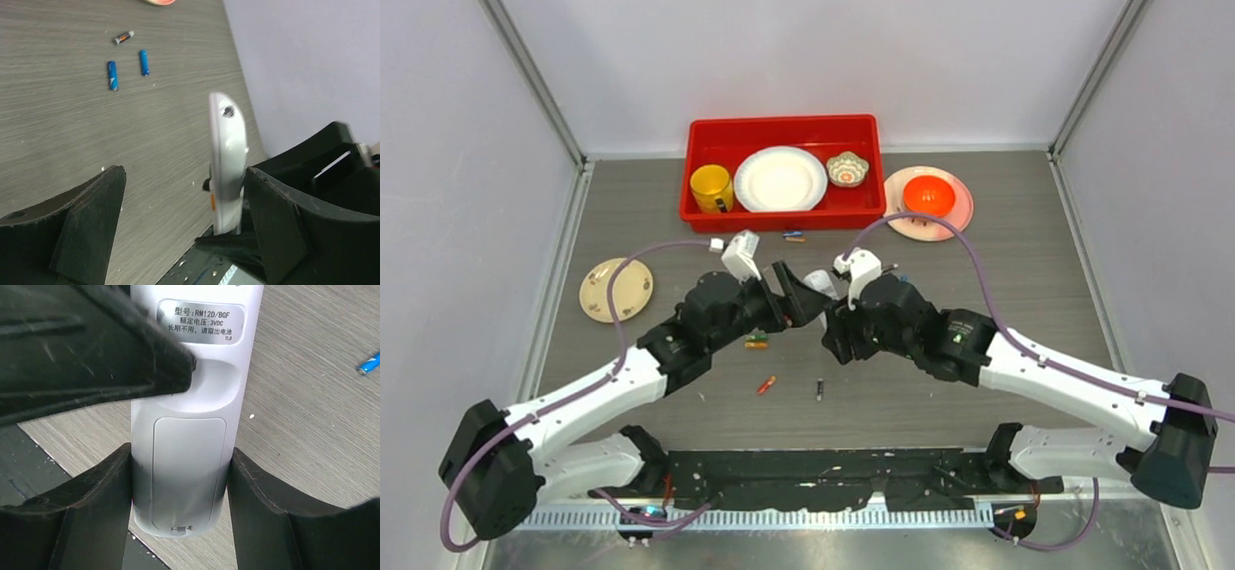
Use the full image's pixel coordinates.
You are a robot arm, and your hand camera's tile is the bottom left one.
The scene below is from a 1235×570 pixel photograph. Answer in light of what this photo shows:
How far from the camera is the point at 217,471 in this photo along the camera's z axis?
0.118 meters

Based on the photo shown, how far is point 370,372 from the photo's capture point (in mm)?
278

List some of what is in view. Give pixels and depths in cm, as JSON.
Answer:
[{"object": "white remote control", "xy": [194, 383], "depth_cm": 9.5}]

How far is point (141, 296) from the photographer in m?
0.084

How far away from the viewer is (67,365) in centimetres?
7.5

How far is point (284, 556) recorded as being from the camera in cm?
6.6

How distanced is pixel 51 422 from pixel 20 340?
0.305 metres

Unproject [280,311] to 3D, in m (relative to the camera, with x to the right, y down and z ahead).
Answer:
(0.096, -0.123, 0.292)

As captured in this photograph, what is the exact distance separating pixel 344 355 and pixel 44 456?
36.1 centimetres

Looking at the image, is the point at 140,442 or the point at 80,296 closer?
the point at 80,296

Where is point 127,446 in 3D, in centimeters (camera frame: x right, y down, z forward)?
(-3.1, 0.9, 13.9)

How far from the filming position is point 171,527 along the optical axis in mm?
127

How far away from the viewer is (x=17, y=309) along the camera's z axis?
6.4 centimetres

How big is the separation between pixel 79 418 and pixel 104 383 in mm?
279

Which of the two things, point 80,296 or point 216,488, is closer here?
point 80,296

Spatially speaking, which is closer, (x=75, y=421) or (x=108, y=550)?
(x=108, y=550)

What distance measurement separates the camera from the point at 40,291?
0.207ft

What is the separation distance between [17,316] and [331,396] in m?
0.288
